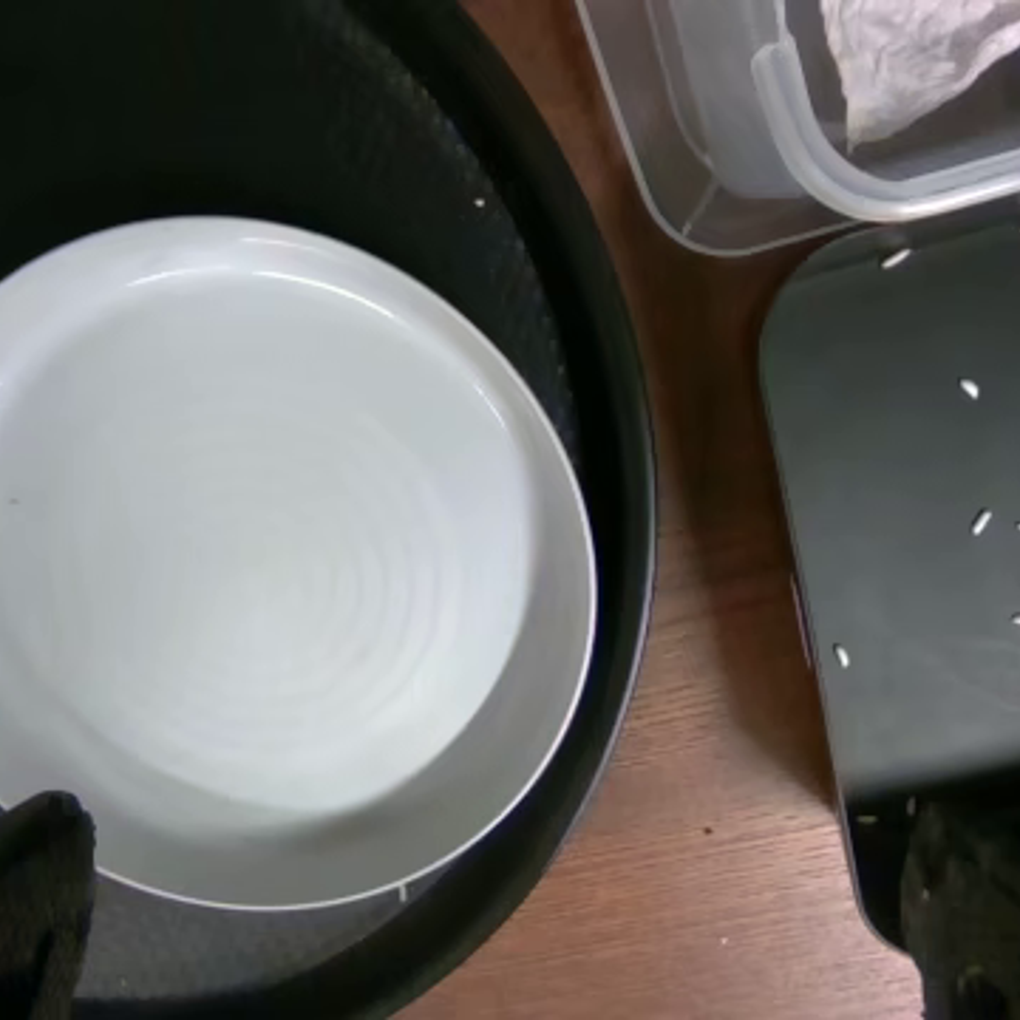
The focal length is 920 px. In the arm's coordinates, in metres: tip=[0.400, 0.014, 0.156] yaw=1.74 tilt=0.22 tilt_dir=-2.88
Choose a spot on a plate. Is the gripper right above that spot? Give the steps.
Plate: at (239, 570)
Where the gripper would land: (508, 516)
Gap right in the picture: about -0.074 m
Gap up in the picture: about -0.017 m
Picture right, in the arm's axes = (cos(yaw), sin(yaw)) = (cos(1.74), sin(1.74)) = (-0.168, 0.986)
Picture up, in the arm's axes = (-sin(yaw), cos(yaw)) = (-0.986, -0.168)
Move = gap right * picture right + gap up * picture up = -0.074 * (-0.168, 0.986) + (-0.017) * (-0.986, -0.168) = (0.029, -0.070) m
New position = tip + move = (0.400, 0.014) + (0.029, -0.070) = (0.429, -0.056) m
Length of the move = sqrt(0.029^2 + (-0.070)^2) = 0.076 m
Lined up (within 0.02 m)? 0.076 >= 0.02, so no
